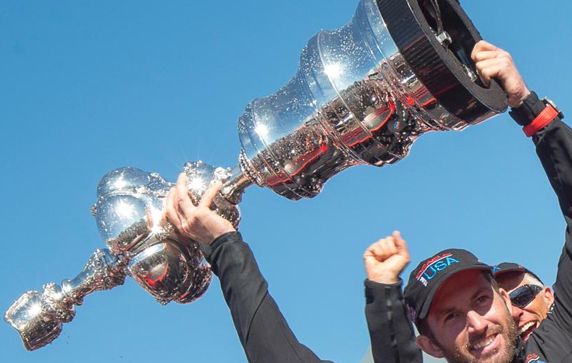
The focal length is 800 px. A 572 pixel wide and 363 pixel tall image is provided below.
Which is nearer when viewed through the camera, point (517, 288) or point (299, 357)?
point (299, 357)

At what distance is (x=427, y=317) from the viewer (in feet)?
11.5

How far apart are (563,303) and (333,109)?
135 centimetres

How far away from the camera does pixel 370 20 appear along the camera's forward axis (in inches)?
143

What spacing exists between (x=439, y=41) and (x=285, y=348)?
1530 millimetres

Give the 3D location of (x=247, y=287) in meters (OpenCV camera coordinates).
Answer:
(-0.16, 0.44, 3.29)

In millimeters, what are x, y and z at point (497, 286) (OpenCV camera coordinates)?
(946, 471, 3544)

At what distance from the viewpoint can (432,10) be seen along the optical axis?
382 centimetres

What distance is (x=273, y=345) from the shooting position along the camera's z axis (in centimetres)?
315

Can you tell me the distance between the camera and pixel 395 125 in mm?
3720

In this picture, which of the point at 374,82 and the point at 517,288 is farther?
the point at 517,288

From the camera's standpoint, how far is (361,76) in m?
3.67

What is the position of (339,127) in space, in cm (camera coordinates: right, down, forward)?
(25, -25, 375)

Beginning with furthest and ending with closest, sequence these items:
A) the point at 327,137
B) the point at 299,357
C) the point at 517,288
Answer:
the point at 517,288 > the point at 327,137 > the point at 299,357

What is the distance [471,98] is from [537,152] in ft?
1.50

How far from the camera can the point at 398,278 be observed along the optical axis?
3.60 m

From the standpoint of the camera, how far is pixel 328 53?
12.6 feet

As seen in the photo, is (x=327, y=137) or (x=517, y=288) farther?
(x=517, y=288)

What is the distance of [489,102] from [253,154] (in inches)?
46.7

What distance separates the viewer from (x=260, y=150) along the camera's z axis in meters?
3.95

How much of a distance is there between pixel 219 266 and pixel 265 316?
34cm

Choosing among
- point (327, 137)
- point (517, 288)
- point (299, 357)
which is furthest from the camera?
point (517, 288)

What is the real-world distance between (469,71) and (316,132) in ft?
2.53
